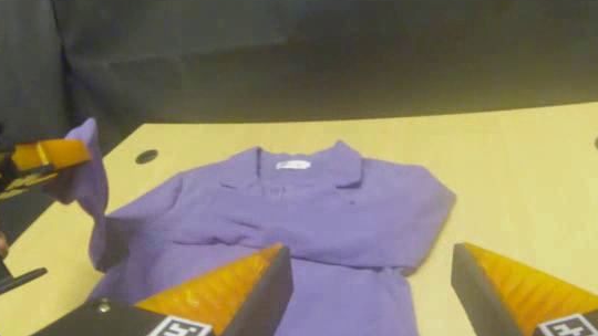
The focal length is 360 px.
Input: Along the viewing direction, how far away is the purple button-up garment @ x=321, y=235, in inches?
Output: Roughly 14.3 inches.
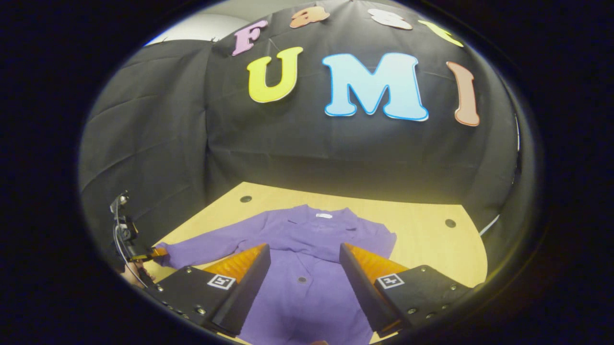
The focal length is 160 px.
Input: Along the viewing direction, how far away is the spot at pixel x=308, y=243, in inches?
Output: Roughly 13.0 inches.
